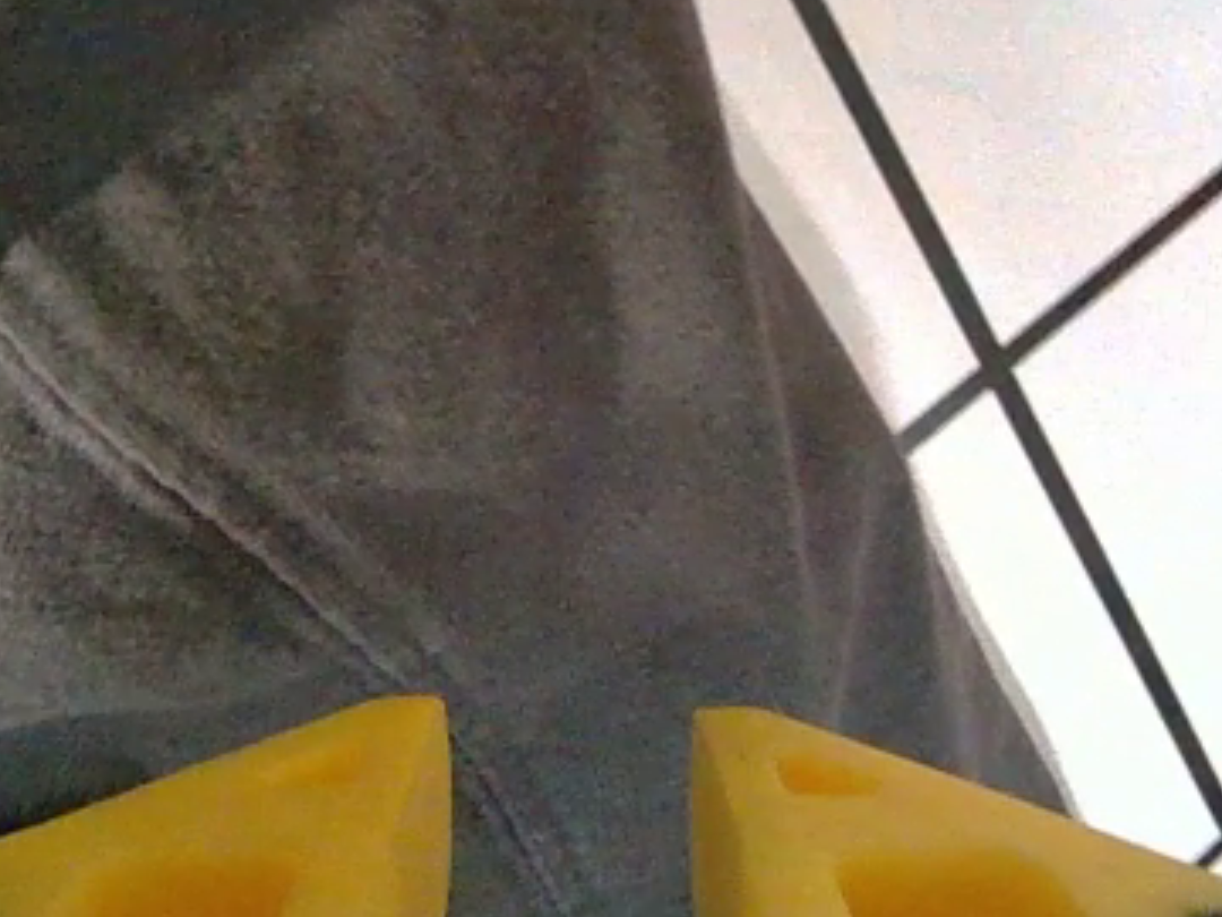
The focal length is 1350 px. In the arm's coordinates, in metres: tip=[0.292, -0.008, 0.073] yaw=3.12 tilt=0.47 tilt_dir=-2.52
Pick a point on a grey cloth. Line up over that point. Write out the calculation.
Grey cloth: at (130, 273)
Where the gripper would land: (387, 531)
Gap right in the picture ≈ -0.025 m
Gap up in the picture ≈ 0.028 m
Picture right, in the arm's axes = (cos(yaw), sin(yaw)) = (cos(3.12), sin(3.12)) = (-1.000, 0.022)
Picture up, in the arm's axes = (-sin(yaw), cos(yaw)) = (-0.022, -1.000)
Move = gap right · picture right + gap up · picture up = -0.025 · (-1.000, 0.022) + 0.028 · (-0.022, -1.000) = (0.024, -0.029) m
Target = tip + move = (0.292, -0.008) + (0.024, -0.029) = (0.316, -0.037) m
Distance to move = √(0.024² + (-0.029)²) = 0.038 m
Lined up already (within 0.02 m)? 0.038 ≥ 0.02, so no
